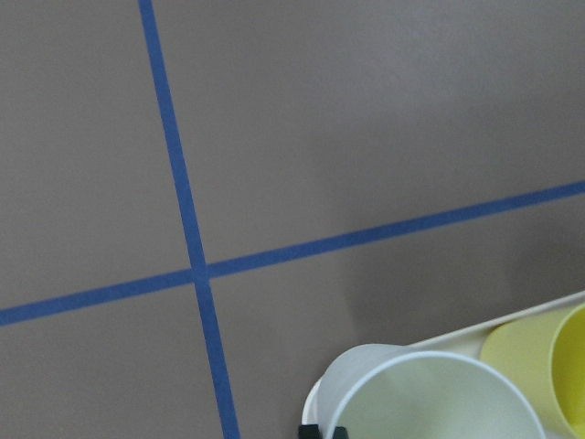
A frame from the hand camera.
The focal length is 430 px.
When point (30,380) and point (2,57) are compared by distance to the camera, the closer is point (30,380).
Point (228,294) is at a depth of 0.282 meters.
distance from point (205,263) to point (155,259) is roughly 0.032 meters
